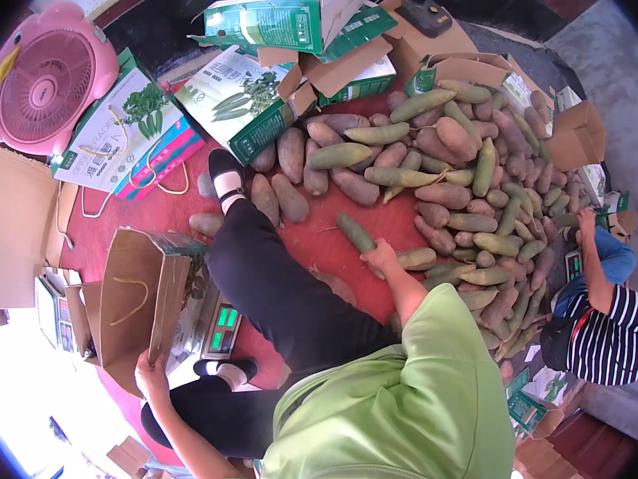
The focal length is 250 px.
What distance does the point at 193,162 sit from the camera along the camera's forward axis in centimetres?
71.5

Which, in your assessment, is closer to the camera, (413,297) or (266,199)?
(413,297)

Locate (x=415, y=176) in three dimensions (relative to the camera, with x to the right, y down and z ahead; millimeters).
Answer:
(271, -178, 637)

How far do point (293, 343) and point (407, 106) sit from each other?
68.1cm

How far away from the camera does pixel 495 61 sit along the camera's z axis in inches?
21.11

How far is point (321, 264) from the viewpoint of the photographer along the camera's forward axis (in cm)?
72.3

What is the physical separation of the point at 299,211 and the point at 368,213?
212mm

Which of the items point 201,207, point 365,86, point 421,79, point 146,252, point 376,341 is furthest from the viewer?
point 201,207

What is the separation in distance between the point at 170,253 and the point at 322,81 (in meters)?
0.55

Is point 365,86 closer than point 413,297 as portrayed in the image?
No

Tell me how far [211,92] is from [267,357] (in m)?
0.82

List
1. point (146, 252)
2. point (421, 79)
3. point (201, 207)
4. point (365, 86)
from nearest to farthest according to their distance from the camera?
point (146, 252) < point (421, 79) < point (365, 86) < point (201, 207)

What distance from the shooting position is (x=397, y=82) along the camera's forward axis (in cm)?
68.9

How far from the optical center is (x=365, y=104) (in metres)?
0.75

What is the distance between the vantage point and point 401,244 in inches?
29.20

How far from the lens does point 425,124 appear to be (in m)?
0.64

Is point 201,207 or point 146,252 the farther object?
point 201,207

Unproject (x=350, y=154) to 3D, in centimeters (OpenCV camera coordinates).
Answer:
(8.2, -22.4, 61.8)

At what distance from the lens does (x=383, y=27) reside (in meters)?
0.47

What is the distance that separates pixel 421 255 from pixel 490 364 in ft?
1.68

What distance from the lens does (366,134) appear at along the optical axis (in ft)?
2.11

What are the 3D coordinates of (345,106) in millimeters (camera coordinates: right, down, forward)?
(87, -444, 728)

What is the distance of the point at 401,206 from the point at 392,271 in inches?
11.46
